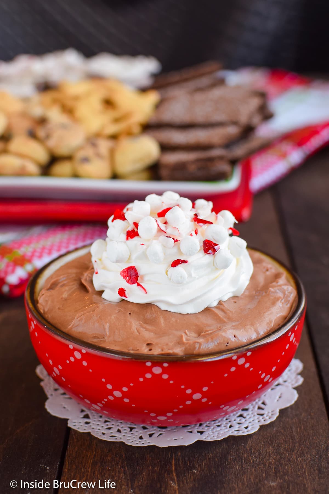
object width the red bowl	10 cm
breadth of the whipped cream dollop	7 cm
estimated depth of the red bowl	29 cm
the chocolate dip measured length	11 cm
